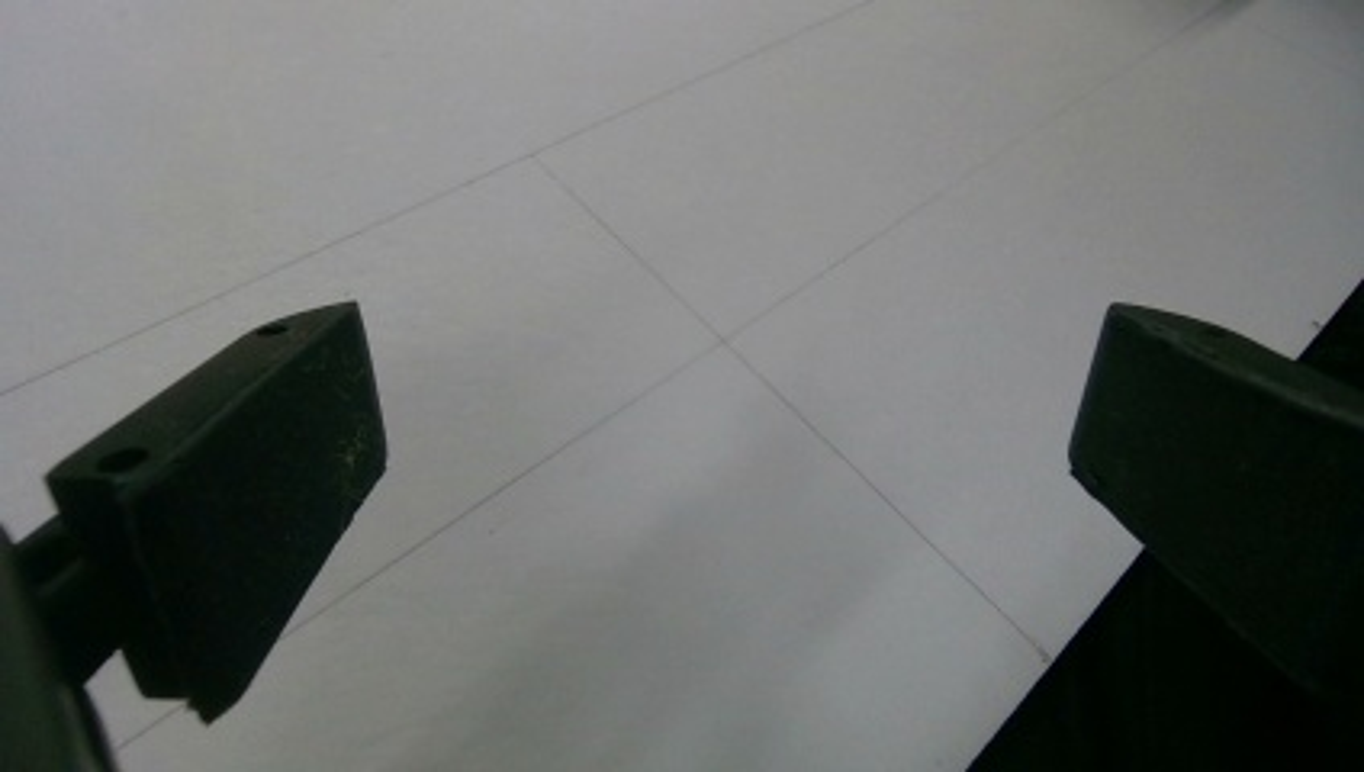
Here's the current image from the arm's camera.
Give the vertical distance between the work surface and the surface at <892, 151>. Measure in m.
around 0.000 metres

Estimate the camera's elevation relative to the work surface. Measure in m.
around 0.156 metres

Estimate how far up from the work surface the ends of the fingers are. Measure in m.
around 0.067 metres

